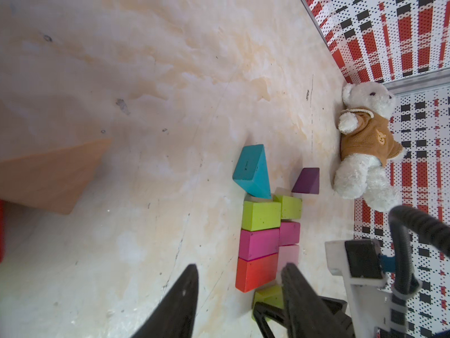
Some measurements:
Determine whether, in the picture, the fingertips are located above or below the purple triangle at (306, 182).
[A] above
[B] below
B

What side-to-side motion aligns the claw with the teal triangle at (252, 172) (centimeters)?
1.3cm right.

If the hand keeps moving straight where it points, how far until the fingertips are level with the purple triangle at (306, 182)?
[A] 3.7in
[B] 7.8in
B

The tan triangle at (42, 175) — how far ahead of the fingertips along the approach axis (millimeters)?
9mm.

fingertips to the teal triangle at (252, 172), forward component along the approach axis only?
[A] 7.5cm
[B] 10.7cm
B

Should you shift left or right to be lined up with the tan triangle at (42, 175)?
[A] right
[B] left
B

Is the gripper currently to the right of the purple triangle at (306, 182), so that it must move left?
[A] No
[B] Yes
A

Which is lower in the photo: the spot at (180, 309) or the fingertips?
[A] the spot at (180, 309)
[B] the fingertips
A

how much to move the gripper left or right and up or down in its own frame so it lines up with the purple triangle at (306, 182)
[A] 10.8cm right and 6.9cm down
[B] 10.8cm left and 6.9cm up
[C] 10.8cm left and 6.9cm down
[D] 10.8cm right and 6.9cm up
A

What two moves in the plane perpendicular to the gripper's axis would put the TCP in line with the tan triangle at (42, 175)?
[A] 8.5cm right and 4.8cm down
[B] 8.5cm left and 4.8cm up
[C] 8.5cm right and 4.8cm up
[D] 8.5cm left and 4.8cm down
B

